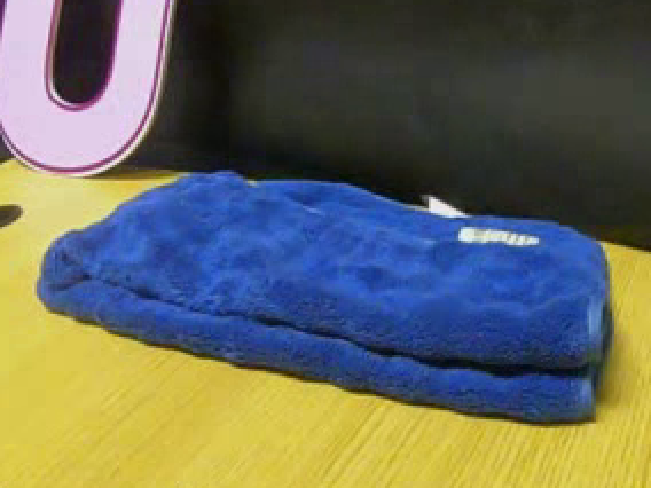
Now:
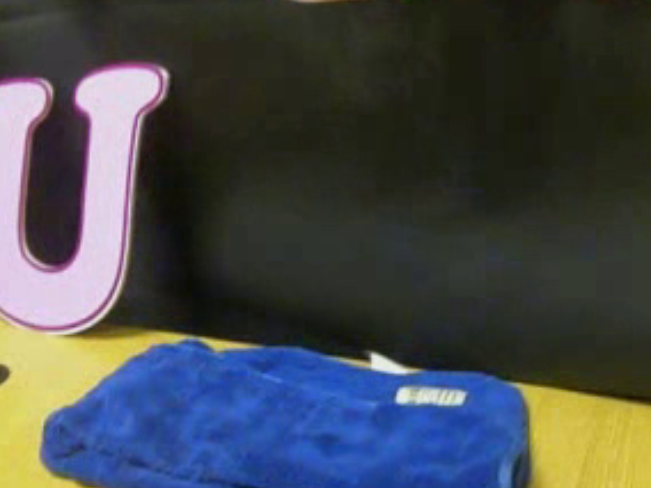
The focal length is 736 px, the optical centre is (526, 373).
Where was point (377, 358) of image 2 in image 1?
[434, 203]
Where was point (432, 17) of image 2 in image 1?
out of view
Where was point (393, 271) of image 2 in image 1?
[456, 118]
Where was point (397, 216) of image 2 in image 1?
[472, 52]
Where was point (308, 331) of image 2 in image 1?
[355, 177]
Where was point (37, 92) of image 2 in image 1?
out of view
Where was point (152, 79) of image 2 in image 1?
out of view
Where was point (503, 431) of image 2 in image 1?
[585, 275]
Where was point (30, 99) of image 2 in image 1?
out of view
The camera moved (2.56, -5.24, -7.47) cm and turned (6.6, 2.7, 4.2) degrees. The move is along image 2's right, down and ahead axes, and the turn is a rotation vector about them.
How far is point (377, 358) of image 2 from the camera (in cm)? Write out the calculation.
In image 1: (434, 203)
Lens distortion: too large to triangulate
Estimated depth ~ 62.9 cm
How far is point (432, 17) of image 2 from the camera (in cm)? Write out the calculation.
In image 1: out of view, so can't triangulate
Estimated depth ~ 46.6 cm
